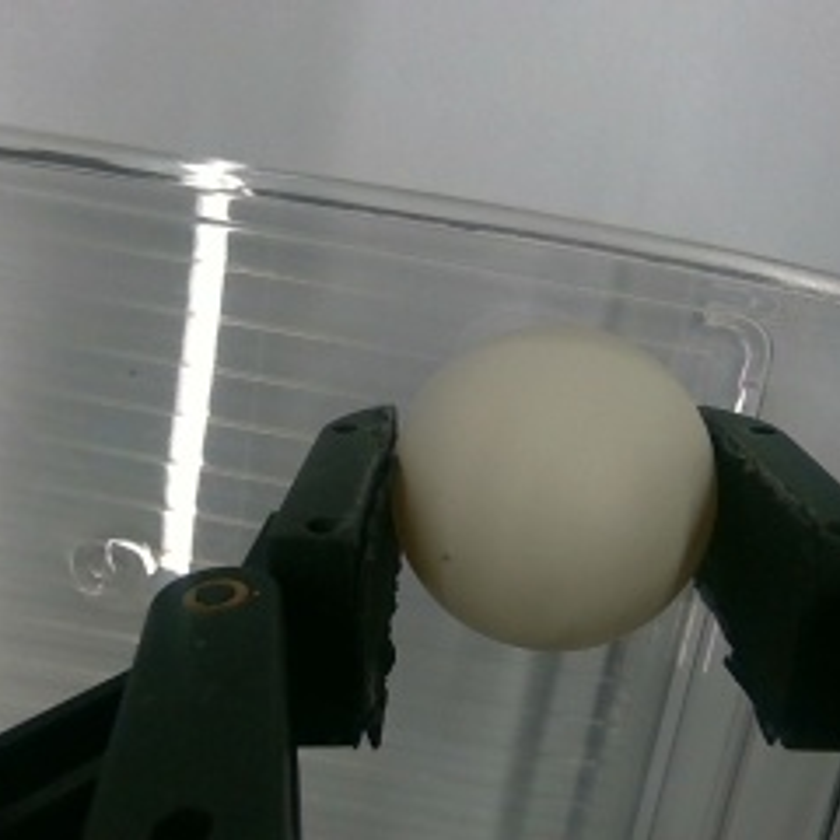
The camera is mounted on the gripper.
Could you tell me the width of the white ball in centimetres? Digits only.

3.4

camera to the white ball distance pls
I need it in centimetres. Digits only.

7.6

